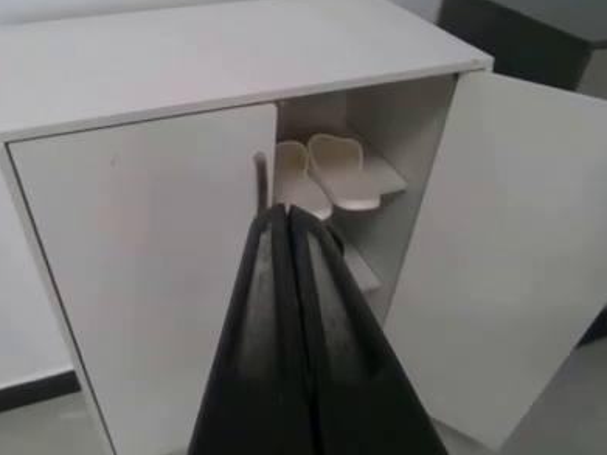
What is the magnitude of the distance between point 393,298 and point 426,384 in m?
0.176

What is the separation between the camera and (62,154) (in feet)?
1.267

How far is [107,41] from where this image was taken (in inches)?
19.79

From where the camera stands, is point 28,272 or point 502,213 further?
point 28,272

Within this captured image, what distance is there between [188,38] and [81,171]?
0.200 m

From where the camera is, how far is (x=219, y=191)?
0.478 metres

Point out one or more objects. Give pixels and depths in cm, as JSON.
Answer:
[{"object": "cabinet", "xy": [123, 300], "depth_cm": 50.9}]

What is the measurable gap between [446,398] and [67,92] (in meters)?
0.706

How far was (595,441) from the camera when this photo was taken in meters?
1.060

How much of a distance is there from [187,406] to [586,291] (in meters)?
0.518

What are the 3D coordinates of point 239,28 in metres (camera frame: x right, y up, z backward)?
(-0.069, 0.213, -0.551)

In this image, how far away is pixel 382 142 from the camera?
736 millimetres

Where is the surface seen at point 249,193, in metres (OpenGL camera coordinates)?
(-0.054, 0.033, -0.496)

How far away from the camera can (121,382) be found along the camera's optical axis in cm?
59.3

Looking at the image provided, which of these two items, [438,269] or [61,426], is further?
[61,426]

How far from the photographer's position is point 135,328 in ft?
1.780

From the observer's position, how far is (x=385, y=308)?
802 mm

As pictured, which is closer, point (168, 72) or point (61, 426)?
point (168, 72)
